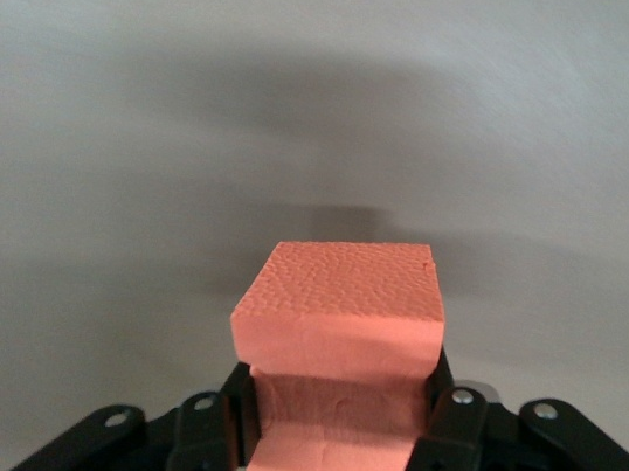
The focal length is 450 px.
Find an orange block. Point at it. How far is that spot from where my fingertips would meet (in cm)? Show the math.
Where the fingertips would meet: pixel (347, 358), depth: about 16.4 cm
Orange block: pixel (339, 320), depth: about 12.0 cm
Forward = object depth - fingertip depth = 12.0 - 16.4 = -4.4 cm
Right of the fingertips: about 0.1 cm
Down from the fingertips: about -2.6 cm
Distance = sqrt(forward^2 + right^2 + down^2) = sqrt((-4.4)^2 + 0.1^2 + (-2.6)^2) = 5.1 cm
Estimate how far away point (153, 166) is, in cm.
22.4
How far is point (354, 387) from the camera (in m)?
0.12
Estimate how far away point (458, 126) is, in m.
0.21
